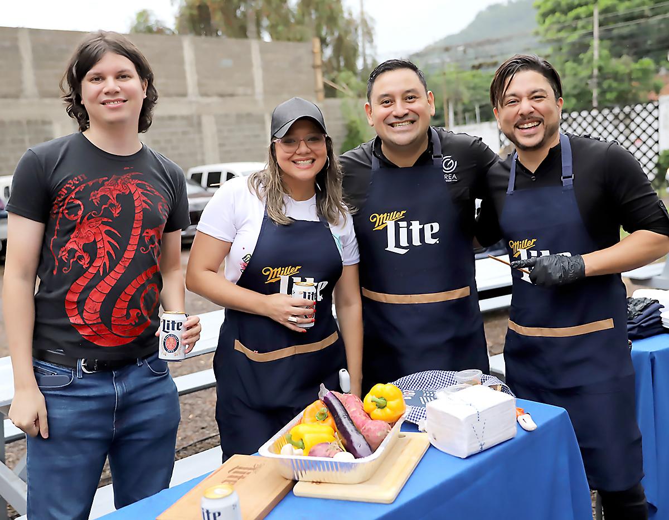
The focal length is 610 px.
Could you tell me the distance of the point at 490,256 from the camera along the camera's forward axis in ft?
8.23

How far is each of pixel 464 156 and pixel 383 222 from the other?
0.45 metres

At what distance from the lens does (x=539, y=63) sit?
2295mm

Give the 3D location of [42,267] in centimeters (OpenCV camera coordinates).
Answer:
(-86, 2, 181)

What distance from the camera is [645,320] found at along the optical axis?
110 inches

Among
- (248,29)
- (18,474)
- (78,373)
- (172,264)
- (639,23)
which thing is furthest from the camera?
(248,29)

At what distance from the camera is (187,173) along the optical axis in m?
16.3

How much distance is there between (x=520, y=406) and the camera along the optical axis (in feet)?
6.42

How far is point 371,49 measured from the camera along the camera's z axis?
31.3 m

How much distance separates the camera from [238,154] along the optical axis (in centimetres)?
1752

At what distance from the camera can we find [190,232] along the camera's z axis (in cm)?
1099

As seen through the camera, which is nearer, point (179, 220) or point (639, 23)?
point (179, 220)

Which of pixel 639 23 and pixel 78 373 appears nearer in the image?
pixel 78 373

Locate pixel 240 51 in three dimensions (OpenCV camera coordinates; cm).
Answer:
(-269, -597, 1759)

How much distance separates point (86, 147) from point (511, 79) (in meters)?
1.51

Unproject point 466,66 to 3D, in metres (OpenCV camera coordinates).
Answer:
(5.72, -8.42, 26.67)

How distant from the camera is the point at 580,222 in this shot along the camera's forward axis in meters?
2.23

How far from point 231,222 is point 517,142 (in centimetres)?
110

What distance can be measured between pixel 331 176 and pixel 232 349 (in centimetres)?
74

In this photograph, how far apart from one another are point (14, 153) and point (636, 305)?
14461 mm

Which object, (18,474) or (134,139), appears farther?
(18,474)

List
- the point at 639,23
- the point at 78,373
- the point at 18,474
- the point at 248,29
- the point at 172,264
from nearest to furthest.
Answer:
1. the point at 78,373
2. the point at 172,264
3. the point at 18,474
4. the point at 639,23
5. the point at 248,29

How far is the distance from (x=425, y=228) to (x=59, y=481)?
1.56m
